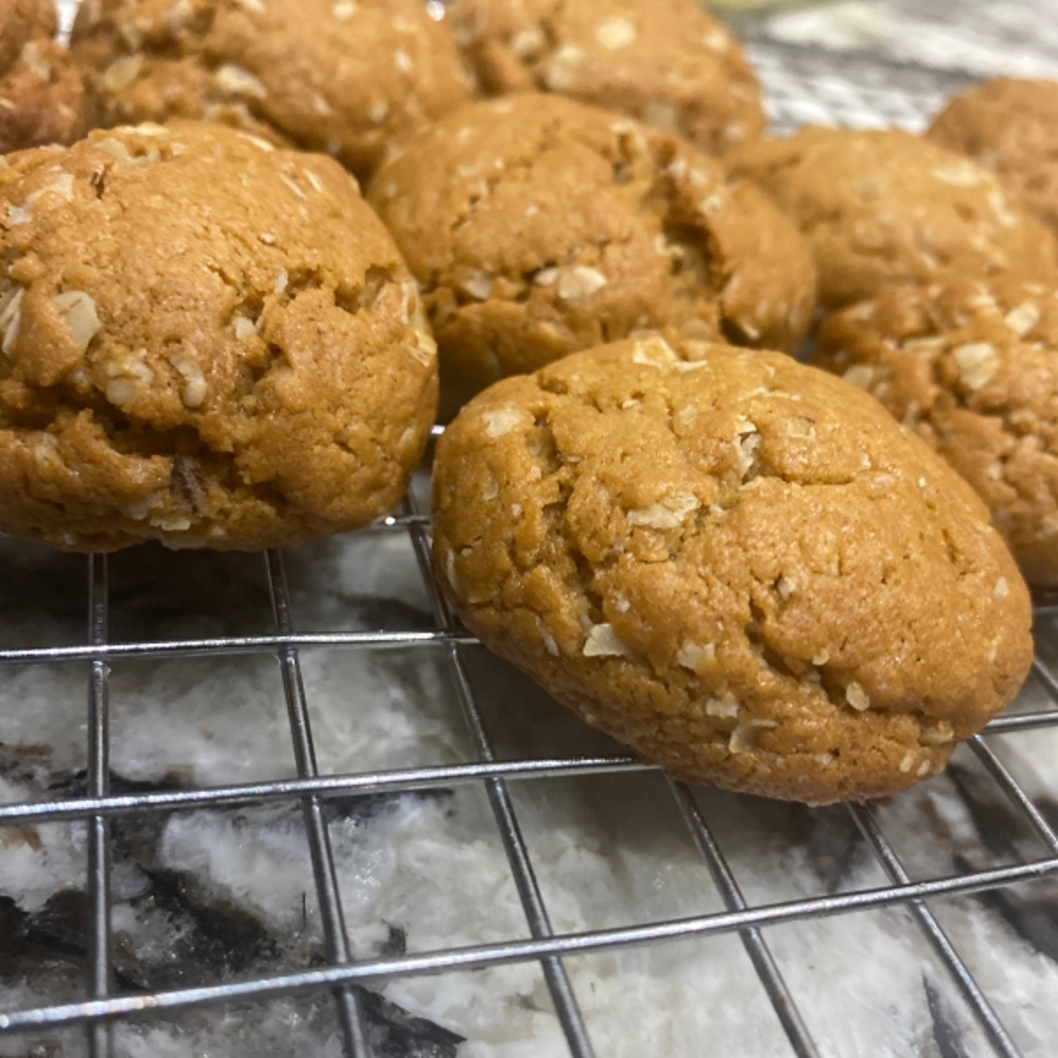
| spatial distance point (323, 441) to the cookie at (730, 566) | 40 millimeters |
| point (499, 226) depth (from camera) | 166 millimeters |
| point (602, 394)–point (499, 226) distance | 29 millimeters |
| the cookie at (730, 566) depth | 135 millimeters |
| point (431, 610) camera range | 161 millimeters |
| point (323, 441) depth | 142 millimeters |
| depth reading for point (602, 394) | 148 millimeters |
